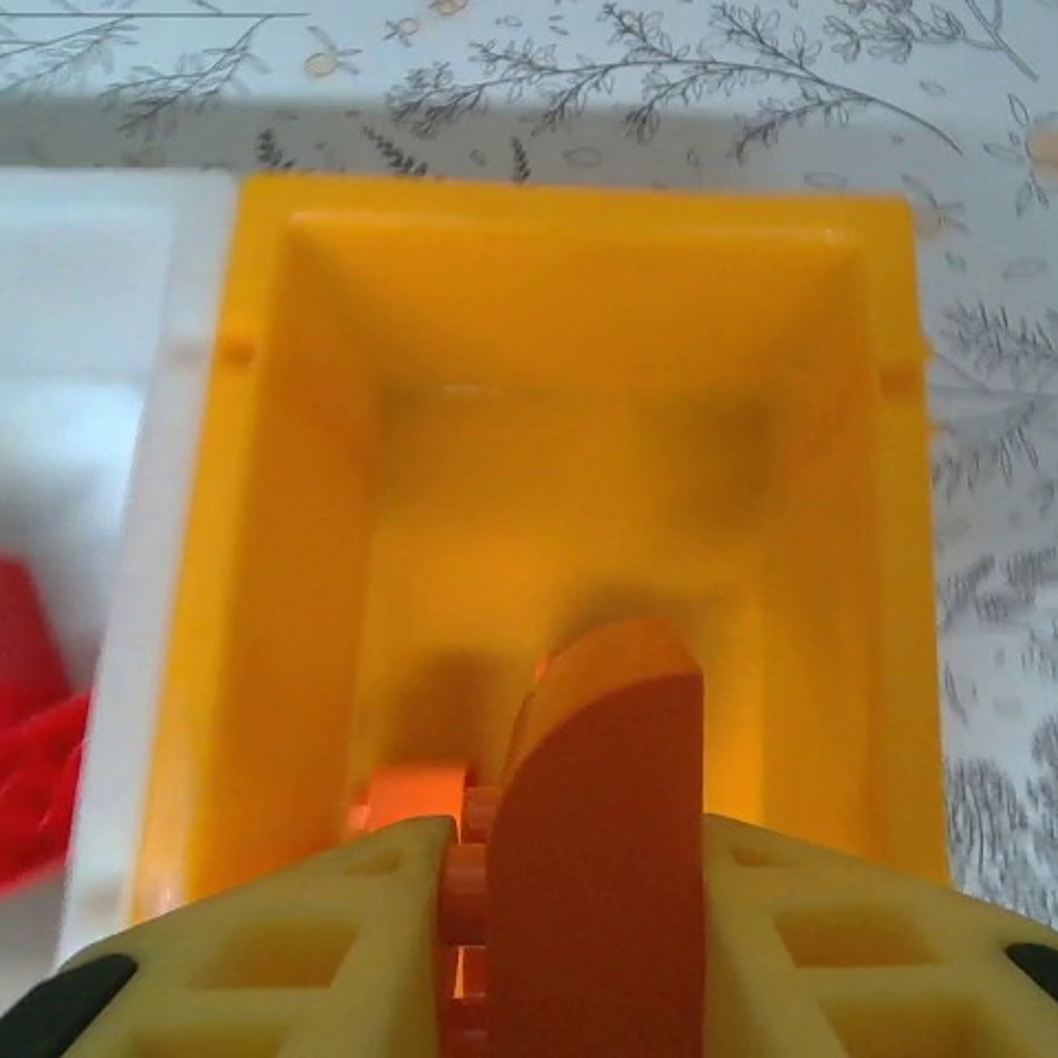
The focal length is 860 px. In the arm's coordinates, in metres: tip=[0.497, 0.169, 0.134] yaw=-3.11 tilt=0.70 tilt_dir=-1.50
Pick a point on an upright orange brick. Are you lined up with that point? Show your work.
Upright orange brick: at (605, 816)
Spot straight below the gripper: (566, 856)
Error right in the image ≈ 0.004 m
Error up in the image ≈ 0.005 m
Image right, in the arm's axes = (cos(yaw), sin(yaw)) = (cos(-3.11), sin(-3.11)) = (-1.000, -0.032)
Image up, in the arm's axes = (-sin(yaw), cos(yaw)) = (0.032, -1.000)
Move = error right · image right + error up · image up = 0.004 · (-1.000, -0.032) + 0.005 · (0.032, -1.000) = (-0.004, -0.005) m
Goal = tip + move = (0.497, 0.169) + (-0.004, -0.005) = (0.493, 0.164) m
Distance to move = √((-0.004)² + (-0.005)²) = 0.006 m
Lined up (within 0.02 m)? 0.006 < 0.02, so yes
